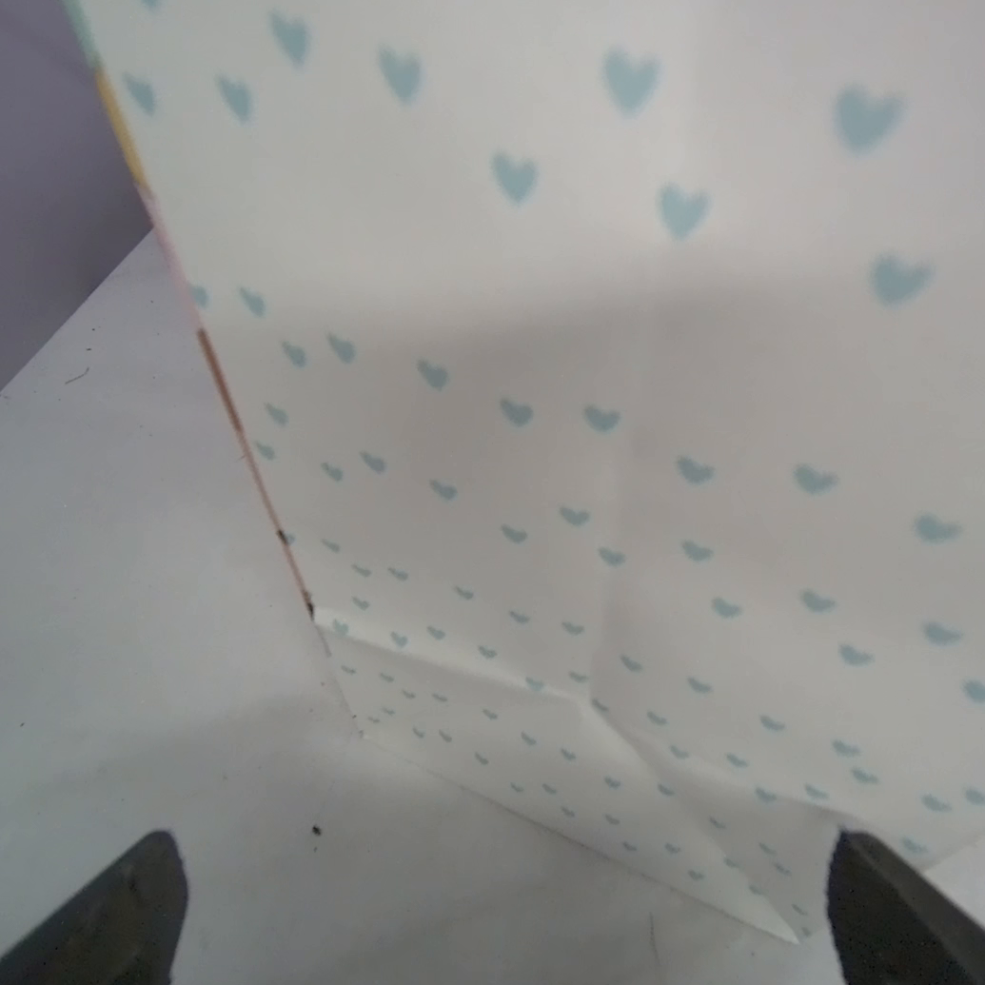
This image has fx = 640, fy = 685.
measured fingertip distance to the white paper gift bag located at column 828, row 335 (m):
0.081
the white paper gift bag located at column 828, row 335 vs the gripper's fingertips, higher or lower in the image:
higher
